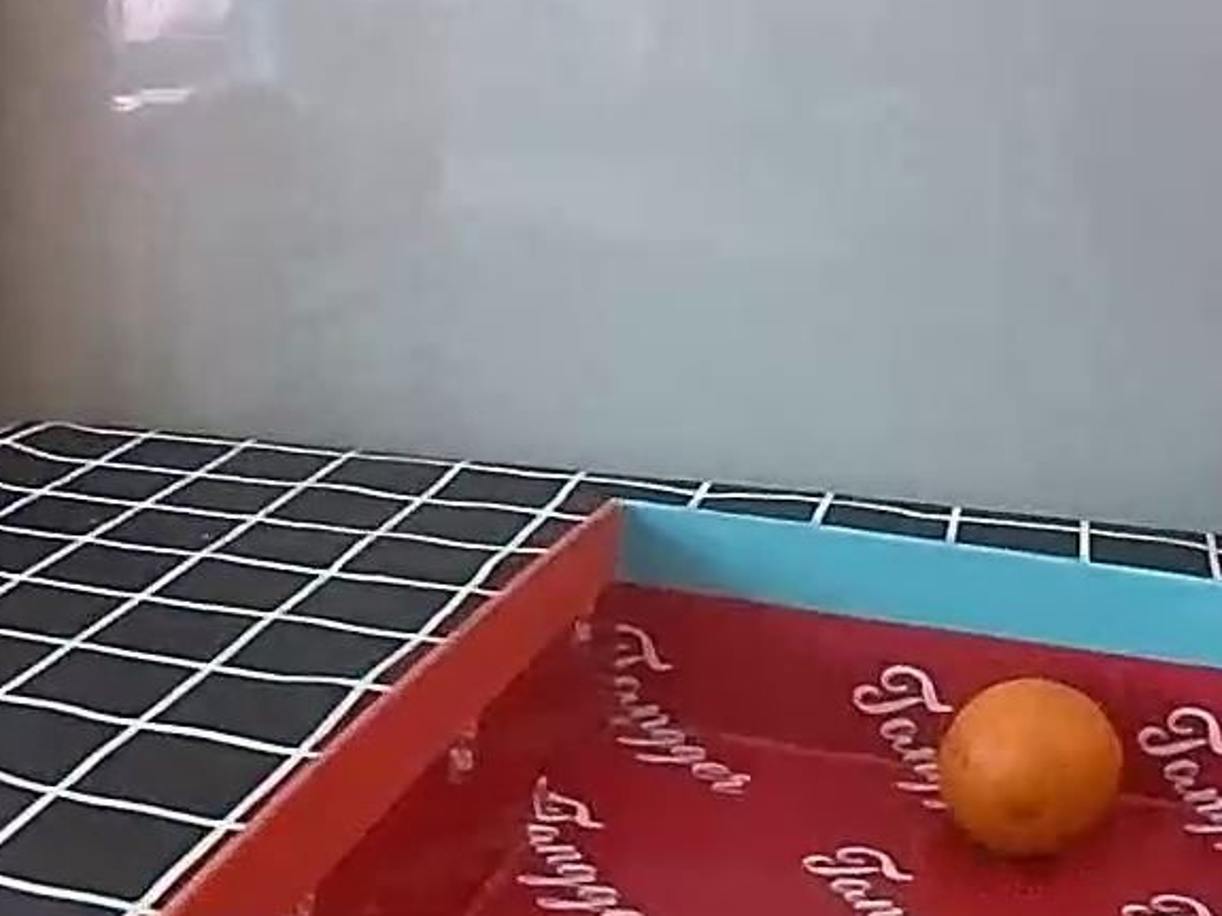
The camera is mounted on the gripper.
### Edge to edge, how wide is the orange at (1025,761)? In centimetres, please. Reply in plain English.
Approximately 3.9 centimetres.

### How far is the orange at (1025,761) from me, looking through this camera? In centimetres, please. Reply in plain English.
33.6 centimetres or so.

